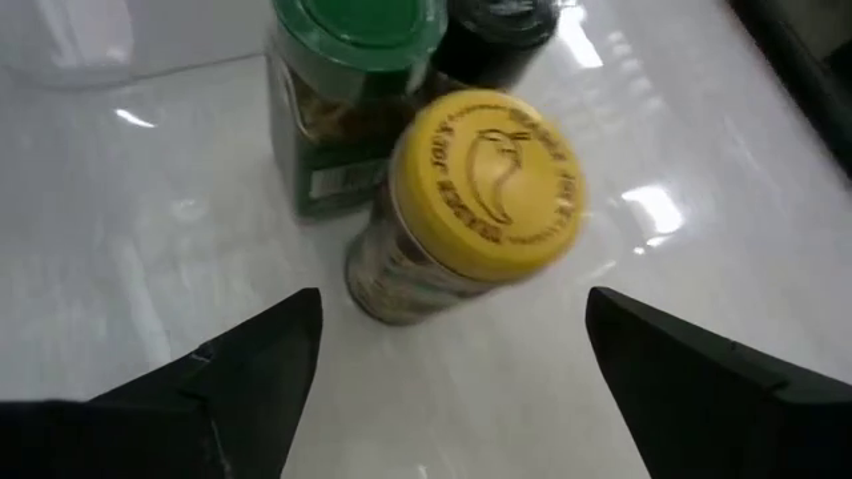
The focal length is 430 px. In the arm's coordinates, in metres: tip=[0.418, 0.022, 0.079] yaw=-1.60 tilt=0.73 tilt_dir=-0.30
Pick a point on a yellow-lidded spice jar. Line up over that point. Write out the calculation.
Yellow-lidded spice jar: at (474, 221)
Going straight down, the gripper lands at: (397, 346)
Gap right in the image ≈ -0.003 m
Gap up in the image ≈ 0.017 m
Image right, in the arm's axes = (cos(yaw), sin(yaw)) = (cos(-1.60), sin(-1.60)) = (-0.029, -1.000)
Image up, in the arm's axes = (-sin(yaw), cos(yaw)) = (1.000, -0.029)
Move = gap right * image right + gap up * image up = -0.003 * (-0.029, -1.000) + 0.017 * (1.000, -0.029) = (0.017, 0.003) m
Target = tip + move = (0.418, 0.022) + (0.017, 0.003) = (0.435, 0.025) m
Distance to move = sqrt(0.017^2 + 0.003^2) = 0.017 m
Already lined up (within 0.02 m)? 0.017 < 0.02, so yes
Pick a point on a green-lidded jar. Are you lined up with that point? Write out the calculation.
Green-lidded jar: at (350, 48)
Going straight down, the gripper lands at: (397, 346)
Gap right in the image ≈ -0.033 m
Gap up in the image ≈ 0.058 m
Image right, in the arm's axes = (cos(yaw), sin(yaw)) = (cos(-1.60), sin(-1.60)) = (-0.029, -1.000)
Image up, in the arm's axes = (-sin(yaw), cos(yaw)) = (1.000, -0.029)
Move = gap right * image right + gap up * image up = -0.033 * (-0.029, -1.000) + 0.058 * (1.000, -0.029) = (0.059, 0.031) m
Target = tip + move = (0.418, 0.022) + (0.059, 0.031) = (0.477, 0.053) m
Distance to move = sqrt(0.059^2 + 0.031^2) = 0.067 m
Lined up (within 0.02 m)? 0.067 >= 0.02, so no
